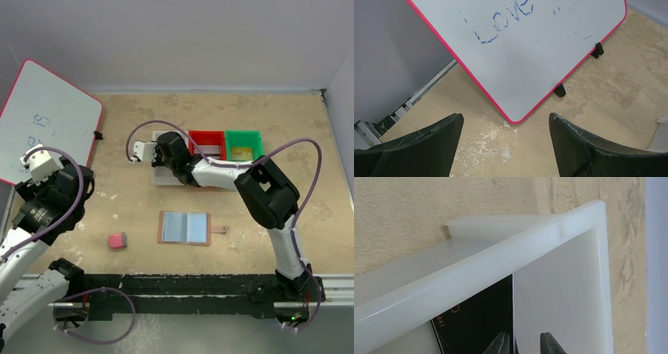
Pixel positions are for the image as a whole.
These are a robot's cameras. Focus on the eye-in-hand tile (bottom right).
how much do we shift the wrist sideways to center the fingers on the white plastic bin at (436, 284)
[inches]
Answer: left by 0.9 inches
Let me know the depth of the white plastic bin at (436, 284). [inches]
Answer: 3.3 inches
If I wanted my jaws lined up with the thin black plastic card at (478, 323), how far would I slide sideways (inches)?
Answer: left by 1.1 inches
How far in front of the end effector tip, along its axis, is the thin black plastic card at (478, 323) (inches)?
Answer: 0.8 inches
